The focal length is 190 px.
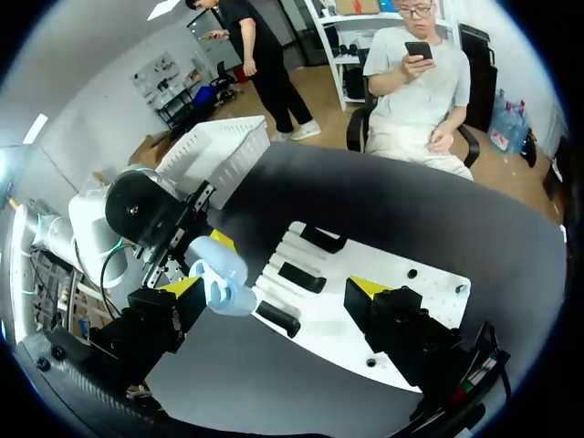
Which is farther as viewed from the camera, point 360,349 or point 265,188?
point 265,188

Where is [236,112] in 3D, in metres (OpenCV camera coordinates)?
(-0.703, -1.576, 2.694)

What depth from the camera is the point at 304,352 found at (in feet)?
0.66

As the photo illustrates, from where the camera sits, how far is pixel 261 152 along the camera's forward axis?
0.46 metres

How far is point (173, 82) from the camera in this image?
2.87 m

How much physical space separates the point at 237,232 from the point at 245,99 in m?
3.29

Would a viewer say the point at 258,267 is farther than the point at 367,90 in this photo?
No

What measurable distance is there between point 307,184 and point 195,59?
468.9 centimetres

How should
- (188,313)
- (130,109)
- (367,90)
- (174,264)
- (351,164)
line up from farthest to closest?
(130,109) > (367,90) > (351,164) > (174,264) > (188,313)

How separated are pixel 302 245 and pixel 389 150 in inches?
21.78

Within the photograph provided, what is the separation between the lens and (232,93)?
3.32 meters

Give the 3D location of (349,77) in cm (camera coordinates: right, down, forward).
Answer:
(66.3, -132.0, 145.0)

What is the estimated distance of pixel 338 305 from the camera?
8.55 inches

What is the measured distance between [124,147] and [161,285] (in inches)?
151.25

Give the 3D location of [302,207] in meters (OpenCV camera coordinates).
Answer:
(0.036, -0.009, 0.332)

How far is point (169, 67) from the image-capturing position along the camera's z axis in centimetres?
262.9

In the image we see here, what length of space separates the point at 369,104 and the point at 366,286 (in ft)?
2.97

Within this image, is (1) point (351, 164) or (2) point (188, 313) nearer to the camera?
(2) point (188, 313)

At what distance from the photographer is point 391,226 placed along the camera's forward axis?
251mm

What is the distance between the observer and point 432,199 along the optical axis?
0.24 metres

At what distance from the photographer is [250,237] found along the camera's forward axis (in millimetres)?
338

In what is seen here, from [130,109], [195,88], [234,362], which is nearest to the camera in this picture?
[234,362]

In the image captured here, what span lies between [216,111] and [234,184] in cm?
351.3
